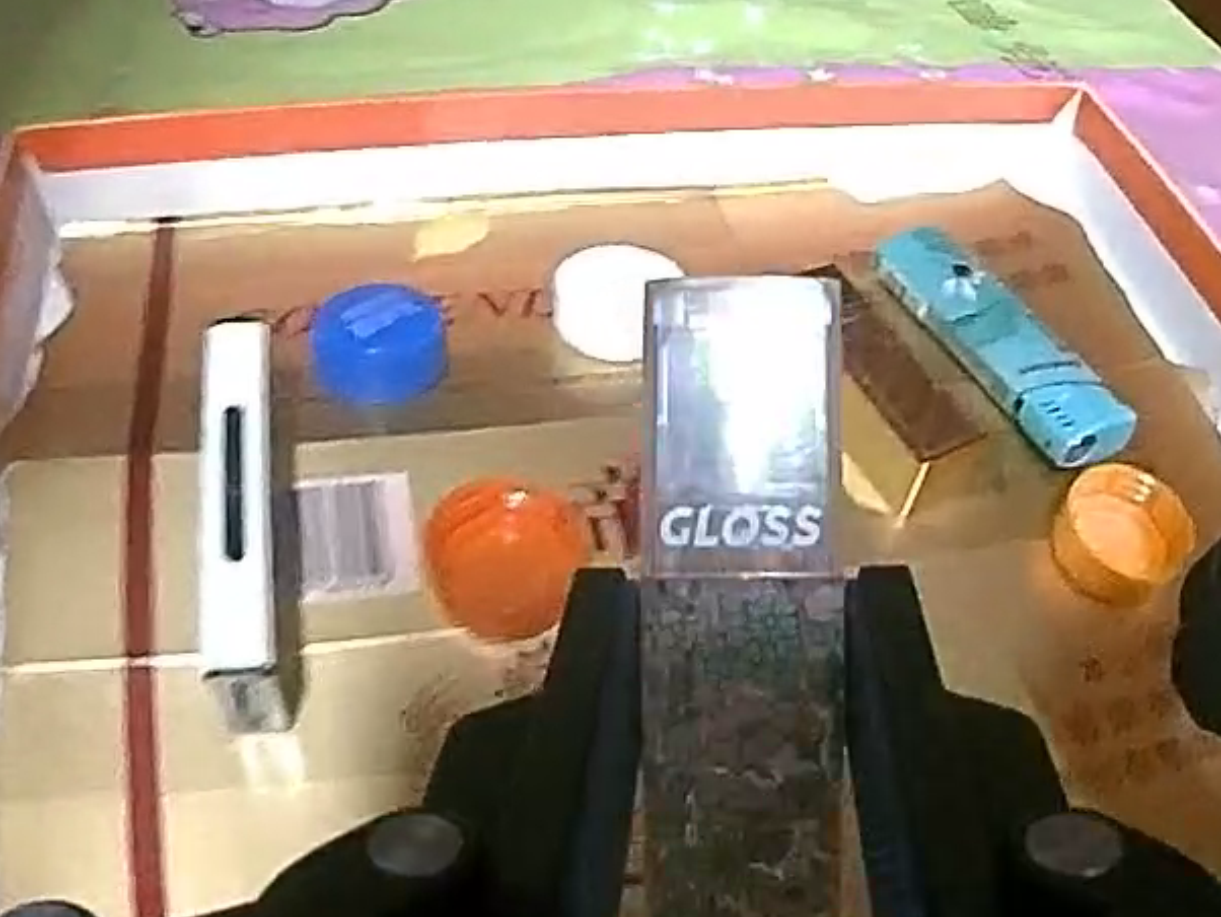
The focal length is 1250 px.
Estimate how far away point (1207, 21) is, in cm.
88.9
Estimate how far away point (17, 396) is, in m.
0.242
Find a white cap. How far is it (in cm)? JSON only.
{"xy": [599, 297], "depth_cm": 28.3}
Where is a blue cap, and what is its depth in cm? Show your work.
Location: (374, 341)
Opposite edges: (311, 343), (445, 343)
Span in pixels = 445 - 311 = 134 px
True span ≈ 2.9 cm
Distance = focal length * true span / span in pixels = 1250 * 2.9 / 134 = 27.1 cm
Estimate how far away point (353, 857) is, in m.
0.075
